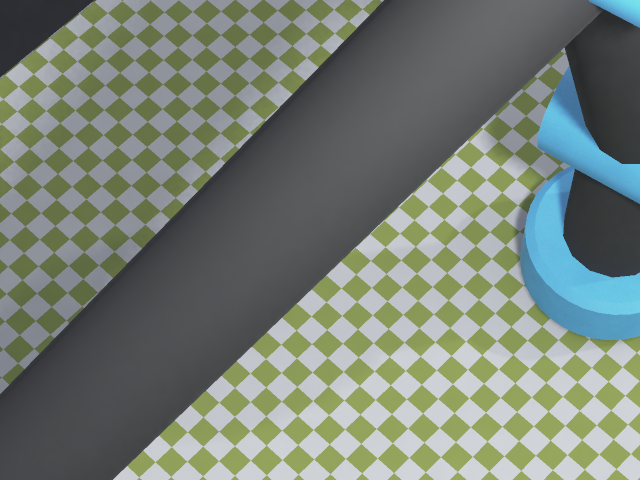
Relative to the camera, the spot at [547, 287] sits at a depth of 93.9 cm.
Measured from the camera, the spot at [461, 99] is 60.2 cm away.
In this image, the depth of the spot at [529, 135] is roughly 101.0 cm.
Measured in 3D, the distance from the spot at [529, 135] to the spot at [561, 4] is 42.7 cm.
